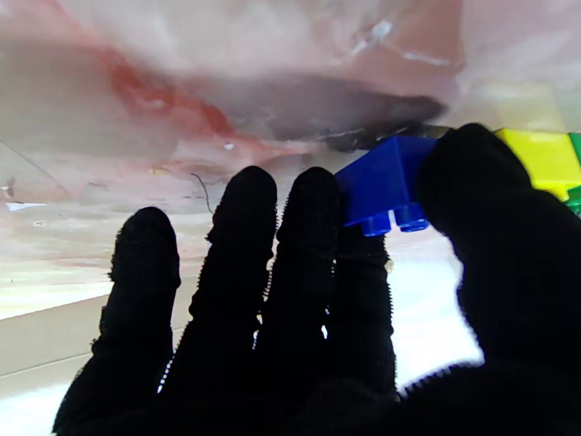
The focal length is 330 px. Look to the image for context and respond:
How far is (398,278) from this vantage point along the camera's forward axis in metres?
0.56

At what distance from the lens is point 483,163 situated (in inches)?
3.05

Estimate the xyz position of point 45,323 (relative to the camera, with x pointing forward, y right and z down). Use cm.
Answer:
(35.7, -27.7, 11.9)

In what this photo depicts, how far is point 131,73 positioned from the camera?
0.07 meters

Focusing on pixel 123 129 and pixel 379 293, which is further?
pixel 379 293

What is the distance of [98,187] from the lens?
11.9 cm

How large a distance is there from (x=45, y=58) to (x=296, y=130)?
6.1cm

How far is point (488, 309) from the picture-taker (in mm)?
64

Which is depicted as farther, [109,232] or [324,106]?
[109,232]

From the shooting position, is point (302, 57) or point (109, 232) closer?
point (302, 57)

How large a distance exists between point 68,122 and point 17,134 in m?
0.01

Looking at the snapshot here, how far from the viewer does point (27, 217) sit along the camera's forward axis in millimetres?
143

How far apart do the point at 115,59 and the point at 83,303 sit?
0.40m

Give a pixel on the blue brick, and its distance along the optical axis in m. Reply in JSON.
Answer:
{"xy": [381, 182], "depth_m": 0.100}

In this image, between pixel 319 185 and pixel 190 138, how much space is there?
41 millimetres

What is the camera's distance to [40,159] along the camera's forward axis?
9.5 cm

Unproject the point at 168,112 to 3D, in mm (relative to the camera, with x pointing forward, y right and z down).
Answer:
(82, -31, -27)

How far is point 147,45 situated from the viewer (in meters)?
0.06
